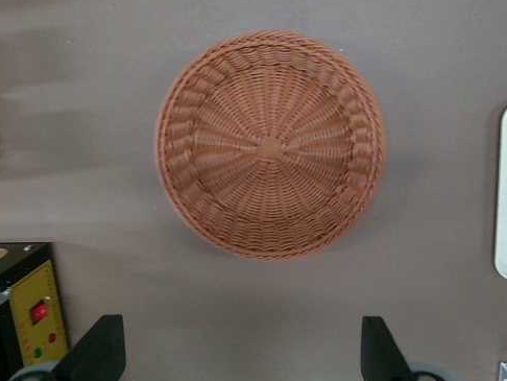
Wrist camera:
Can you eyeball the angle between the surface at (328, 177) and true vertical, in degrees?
89 degrees
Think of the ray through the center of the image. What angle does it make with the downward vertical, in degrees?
16 degrees
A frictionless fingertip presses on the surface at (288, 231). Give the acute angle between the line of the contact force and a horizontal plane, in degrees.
46 degrees
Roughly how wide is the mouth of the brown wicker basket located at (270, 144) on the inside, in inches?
10.8 inches
